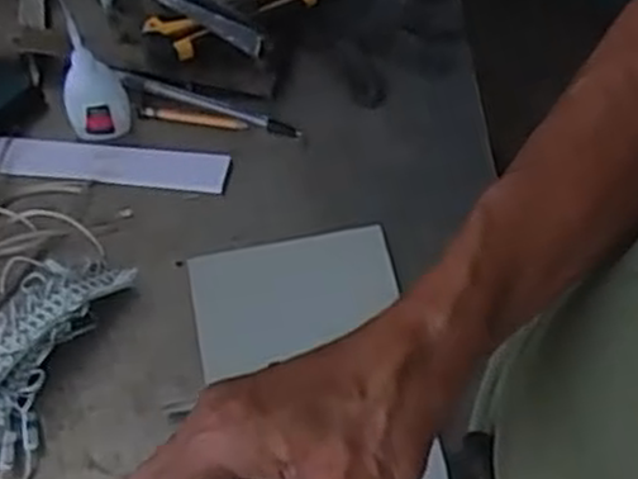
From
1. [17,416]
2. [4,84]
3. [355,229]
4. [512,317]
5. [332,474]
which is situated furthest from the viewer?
[4,84]

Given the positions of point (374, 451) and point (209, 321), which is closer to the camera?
point (374, 451)

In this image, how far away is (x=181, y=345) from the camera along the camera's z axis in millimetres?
638

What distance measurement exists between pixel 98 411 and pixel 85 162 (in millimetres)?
195

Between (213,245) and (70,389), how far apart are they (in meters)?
0.140

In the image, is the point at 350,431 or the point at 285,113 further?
the point at 285,113

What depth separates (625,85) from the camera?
379 millimetres

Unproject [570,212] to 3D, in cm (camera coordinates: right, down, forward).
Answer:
(9.5, -1.0, 36.8)

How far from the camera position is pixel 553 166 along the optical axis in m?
0.372

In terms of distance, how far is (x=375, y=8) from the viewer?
2.528ft

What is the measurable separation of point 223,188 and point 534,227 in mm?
369

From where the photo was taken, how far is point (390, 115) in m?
0.726

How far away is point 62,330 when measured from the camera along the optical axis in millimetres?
615

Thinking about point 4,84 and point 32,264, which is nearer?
point 32,264

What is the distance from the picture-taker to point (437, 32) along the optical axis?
77.3 centimetres

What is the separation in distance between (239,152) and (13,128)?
6.79 inches

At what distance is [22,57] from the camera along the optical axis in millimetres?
749

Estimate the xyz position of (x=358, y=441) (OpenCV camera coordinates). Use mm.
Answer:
(13, 68, 319)

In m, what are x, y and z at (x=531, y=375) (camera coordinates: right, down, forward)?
(0.086, 0.056, 0.392)

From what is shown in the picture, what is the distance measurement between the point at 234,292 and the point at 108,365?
0.100m

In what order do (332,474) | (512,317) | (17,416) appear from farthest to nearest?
1. (17,416)
2. (512,317)
3. (332,474)

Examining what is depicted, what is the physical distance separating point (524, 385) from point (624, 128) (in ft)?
0.361

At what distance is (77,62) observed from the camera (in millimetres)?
664
